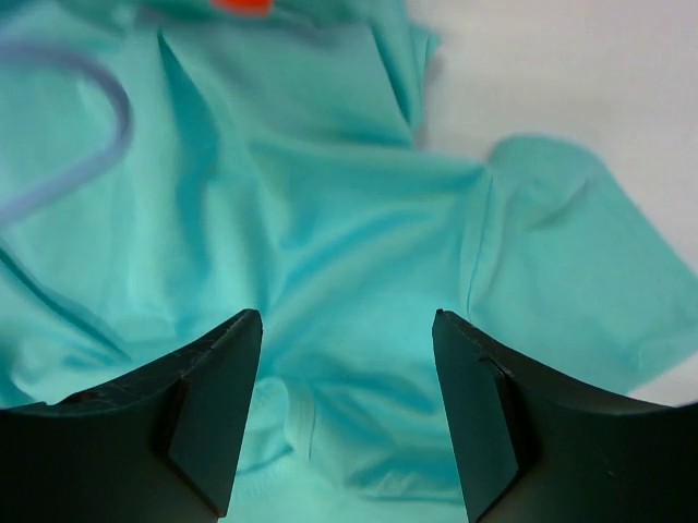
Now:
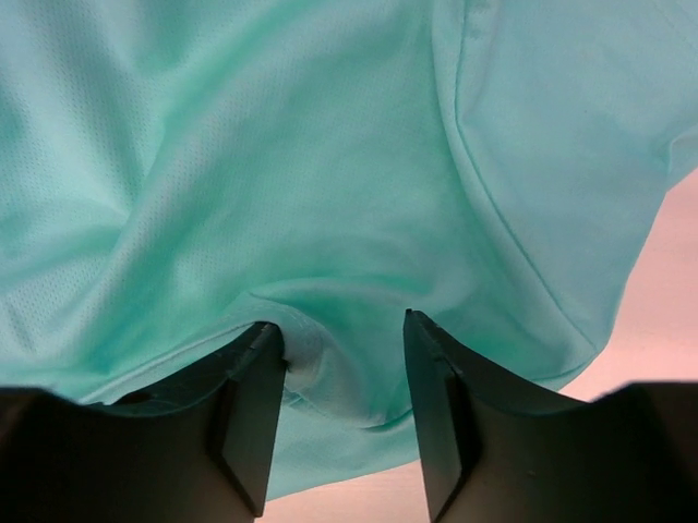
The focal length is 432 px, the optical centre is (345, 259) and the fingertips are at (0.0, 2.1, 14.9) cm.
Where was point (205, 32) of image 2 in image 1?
[325, 229]
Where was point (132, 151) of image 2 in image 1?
[266, 294]
